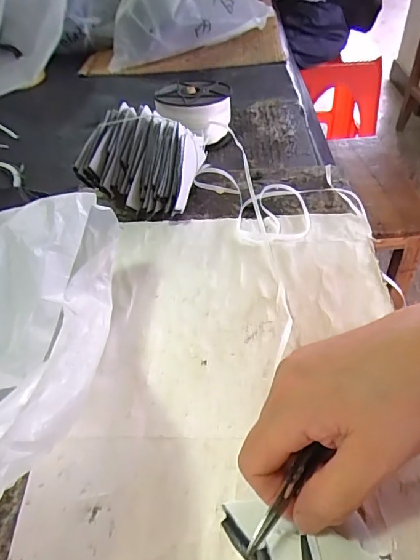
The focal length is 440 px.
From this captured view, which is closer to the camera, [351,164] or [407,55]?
[351,164]

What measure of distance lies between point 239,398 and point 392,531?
114 mm

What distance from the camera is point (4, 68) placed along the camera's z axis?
0.799m

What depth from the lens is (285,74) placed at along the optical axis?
2.419 feet

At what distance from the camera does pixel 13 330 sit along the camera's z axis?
0.228 meters

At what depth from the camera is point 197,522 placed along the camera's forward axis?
9.75 inches

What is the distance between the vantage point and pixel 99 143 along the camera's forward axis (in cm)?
43.0

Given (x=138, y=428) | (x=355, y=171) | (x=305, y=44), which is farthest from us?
(x=305, y=44)

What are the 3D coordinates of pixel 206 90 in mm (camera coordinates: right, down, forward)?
(-4, -231, 539)

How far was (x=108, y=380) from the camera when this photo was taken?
1.038ft

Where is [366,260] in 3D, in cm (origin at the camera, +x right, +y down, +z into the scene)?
(13.6, -1.7, 38.4)

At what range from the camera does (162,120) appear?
0.424 metres

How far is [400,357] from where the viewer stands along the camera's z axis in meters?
0.206

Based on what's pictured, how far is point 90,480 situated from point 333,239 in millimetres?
286

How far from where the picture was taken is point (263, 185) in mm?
471

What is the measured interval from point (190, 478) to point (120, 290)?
0.171m

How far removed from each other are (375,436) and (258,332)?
0.151 meters

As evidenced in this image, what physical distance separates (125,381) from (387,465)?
183 mm

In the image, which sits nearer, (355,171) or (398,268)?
(398,268)

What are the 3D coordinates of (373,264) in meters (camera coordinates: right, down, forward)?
(0.141, -0.014, 0.380)

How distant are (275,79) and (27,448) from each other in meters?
0.712

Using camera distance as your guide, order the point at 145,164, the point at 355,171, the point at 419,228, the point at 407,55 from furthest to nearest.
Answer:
the point at 407,55, the point at 355,171, the point at 419,228, the point at 145,164
